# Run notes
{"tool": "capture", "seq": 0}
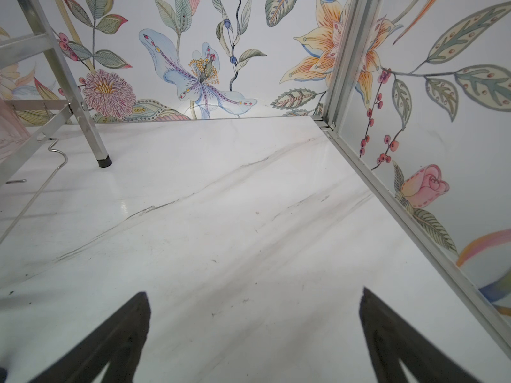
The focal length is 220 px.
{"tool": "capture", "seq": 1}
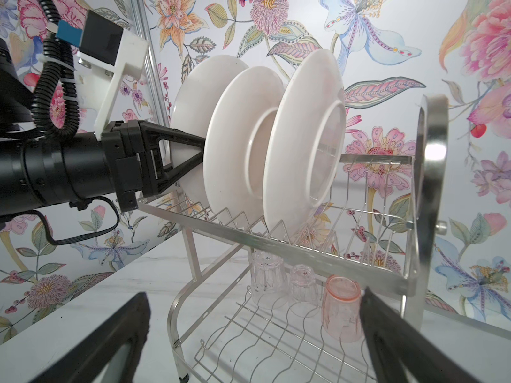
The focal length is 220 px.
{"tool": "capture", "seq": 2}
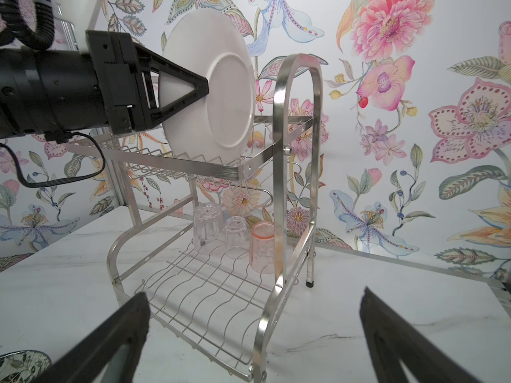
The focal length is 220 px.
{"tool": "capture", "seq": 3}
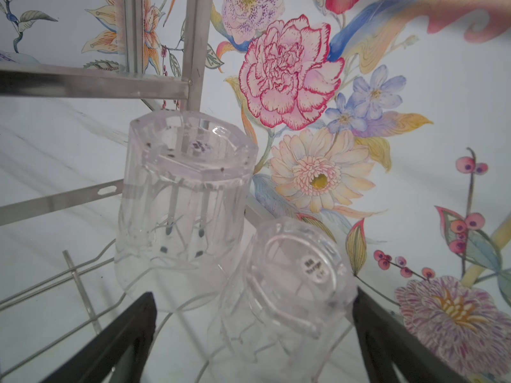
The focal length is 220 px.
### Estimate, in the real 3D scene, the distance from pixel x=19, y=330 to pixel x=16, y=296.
Roughly 2.5 centimeters.

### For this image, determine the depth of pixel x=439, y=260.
Roughly 21.4 centimeters.

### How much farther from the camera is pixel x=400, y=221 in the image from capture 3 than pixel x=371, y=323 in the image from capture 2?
13.9 centimeters.

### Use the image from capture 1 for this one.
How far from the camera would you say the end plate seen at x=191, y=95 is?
Roughly 23.8 centimeters.

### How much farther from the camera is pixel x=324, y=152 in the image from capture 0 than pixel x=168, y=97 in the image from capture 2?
14.6 centimeters.

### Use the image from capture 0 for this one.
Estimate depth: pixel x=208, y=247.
Roughly 22.2 centimeters.

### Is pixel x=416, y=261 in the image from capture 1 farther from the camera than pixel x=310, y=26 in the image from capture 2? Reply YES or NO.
NO.

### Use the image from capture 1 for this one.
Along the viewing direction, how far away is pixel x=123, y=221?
Roughly 75.0 centimeters.

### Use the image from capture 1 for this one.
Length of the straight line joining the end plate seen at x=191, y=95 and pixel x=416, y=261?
Roughly 25.8 centimeters.

